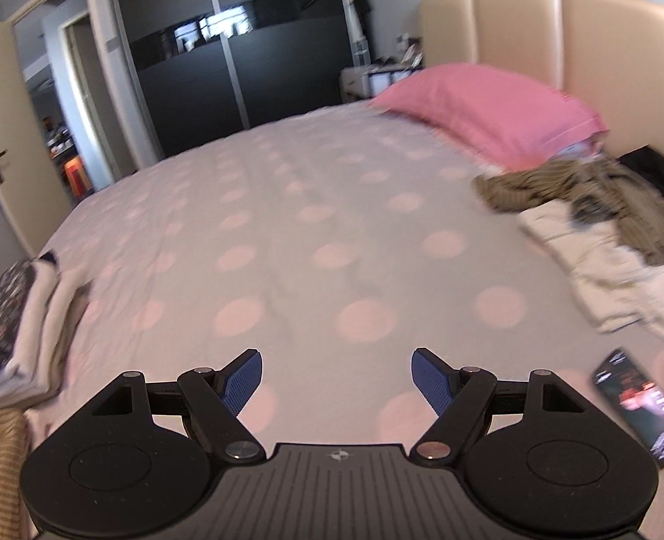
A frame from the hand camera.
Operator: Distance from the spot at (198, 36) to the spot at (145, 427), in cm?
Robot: 209.3 cm.
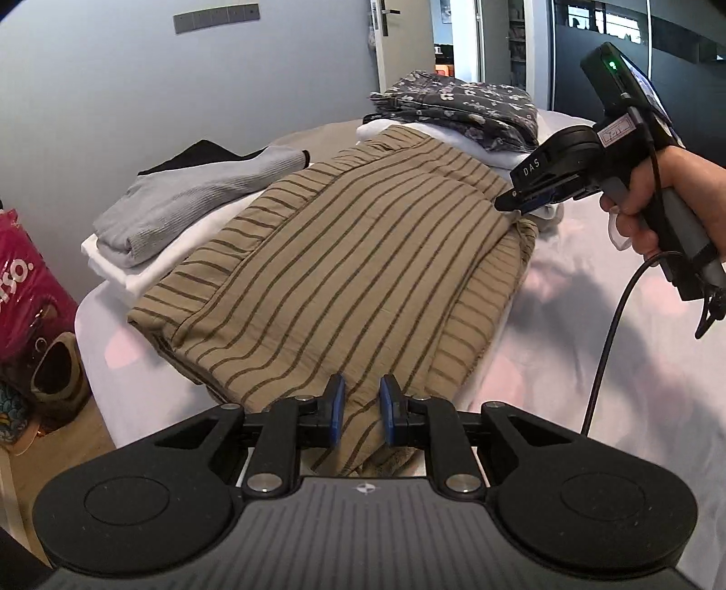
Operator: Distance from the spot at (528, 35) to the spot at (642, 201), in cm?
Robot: 202.7 cm.
